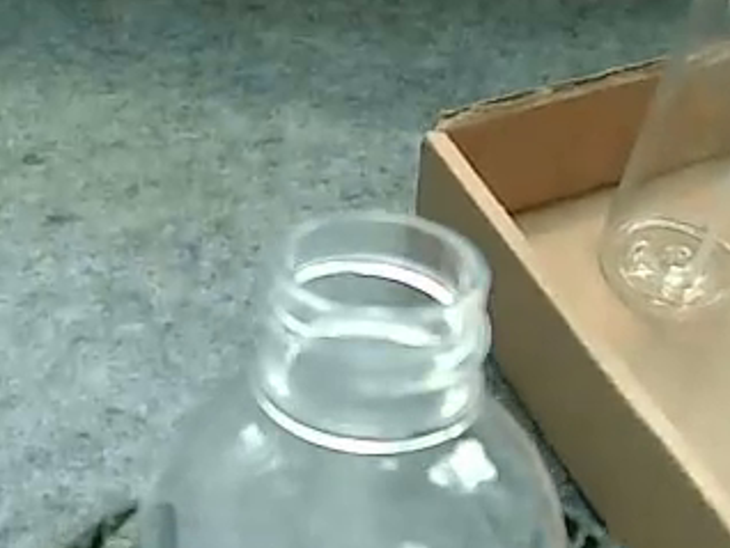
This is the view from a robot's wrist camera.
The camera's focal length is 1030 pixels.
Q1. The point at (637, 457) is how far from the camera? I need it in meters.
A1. about 0.217 m

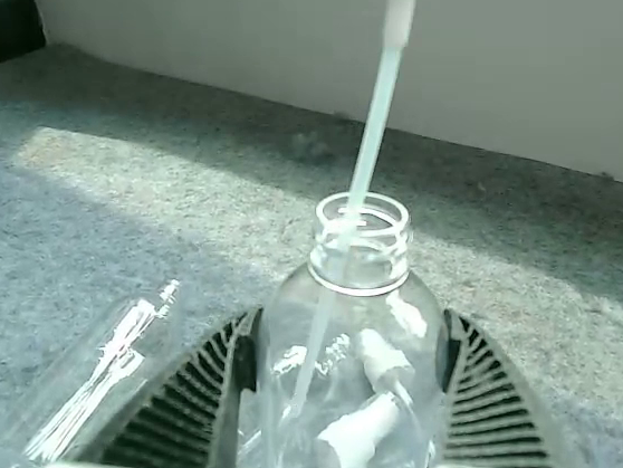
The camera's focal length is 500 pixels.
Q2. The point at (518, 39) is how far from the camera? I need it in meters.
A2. about 0.400 m

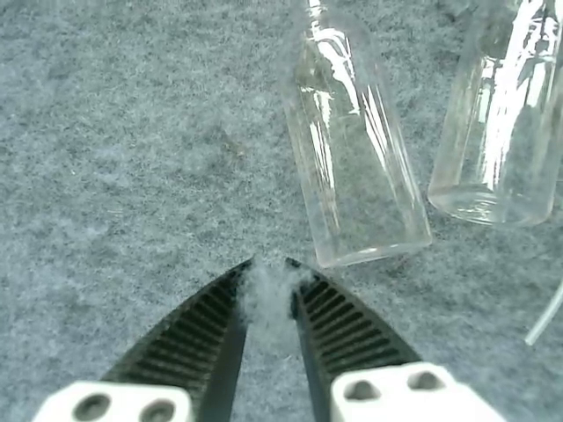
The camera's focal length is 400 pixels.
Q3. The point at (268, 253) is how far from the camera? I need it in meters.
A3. about 0.167 m

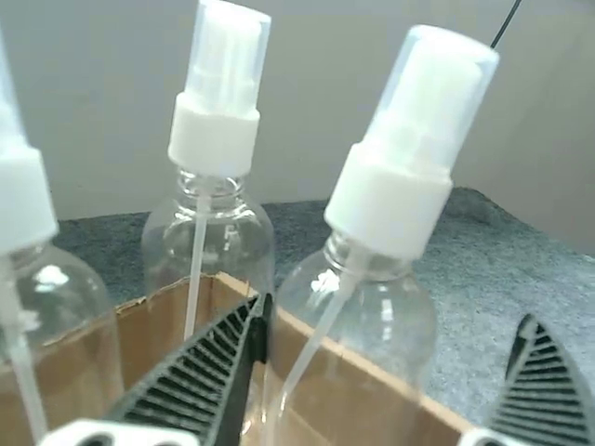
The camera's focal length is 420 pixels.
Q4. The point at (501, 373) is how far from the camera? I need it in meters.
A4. about 0.212 m

